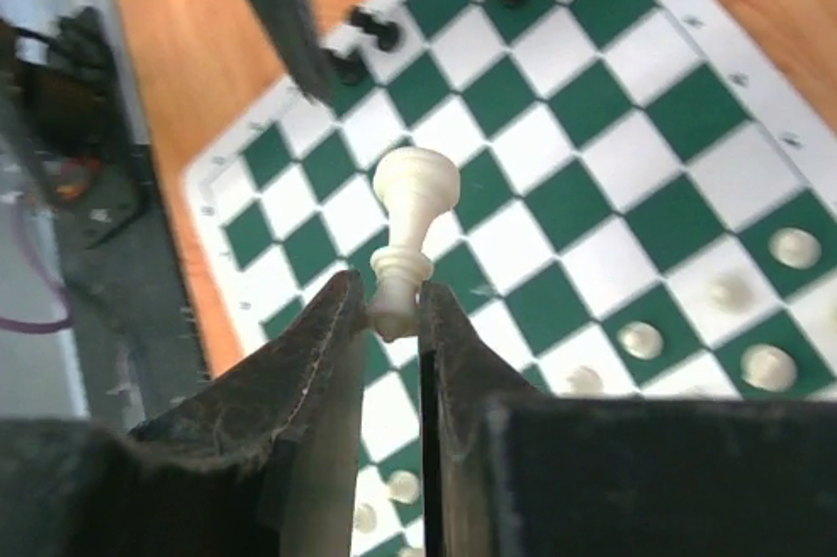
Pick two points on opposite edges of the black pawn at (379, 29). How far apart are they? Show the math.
Physical size: about 3.2 cm
Edge pixels: (353, 8), (397, 44)
Size in pixels = sqrt((397 - 353)^2 + (44 - 8)^2) = 57 px
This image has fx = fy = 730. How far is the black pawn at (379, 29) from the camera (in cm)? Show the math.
Depth = focal length * physical size / size in pixels = 730 * 3.2 / 57 = 41.0 cm
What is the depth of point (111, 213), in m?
0.537
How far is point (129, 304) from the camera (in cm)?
52.3
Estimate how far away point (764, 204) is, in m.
0.319
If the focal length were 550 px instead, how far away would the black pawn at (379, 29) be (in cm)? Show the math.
Depth = focal length * physical size / size in pixels = 550 * 3.2 / 57 = 30.9 cm
